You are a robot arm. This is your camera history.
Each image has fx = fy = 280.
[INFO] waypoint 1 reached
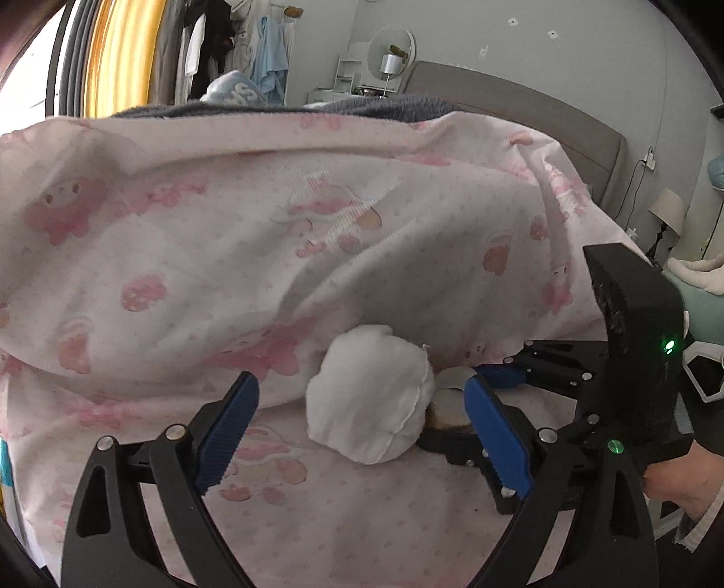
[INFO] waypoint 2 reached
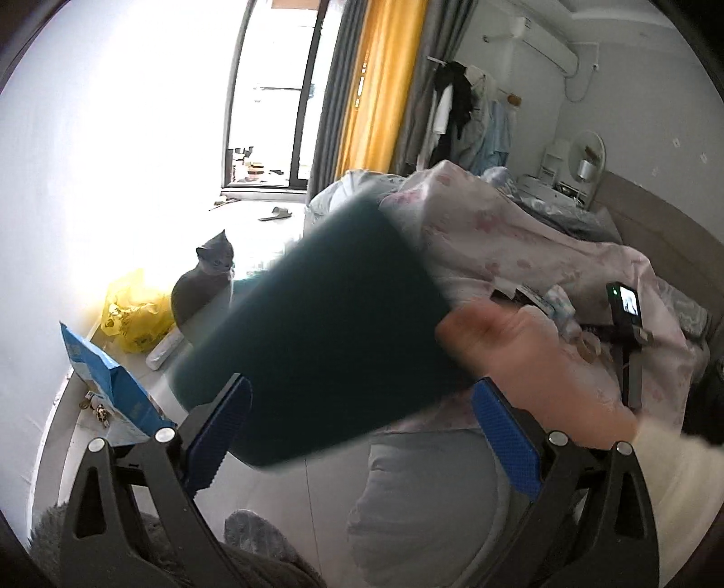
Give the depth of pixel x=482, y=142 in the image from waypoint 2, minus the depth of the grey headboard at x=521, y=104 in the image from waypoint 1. 62.1 cm
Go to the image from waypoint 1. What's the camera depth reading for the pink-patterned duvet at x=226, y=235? 12.8 cm
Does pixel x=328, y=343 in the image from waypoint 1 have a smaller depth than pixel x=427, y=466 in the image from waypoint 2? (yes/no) yes
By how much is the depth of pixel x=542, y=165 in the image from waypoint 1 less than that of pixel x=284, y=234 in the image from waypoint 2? 134.6 cm
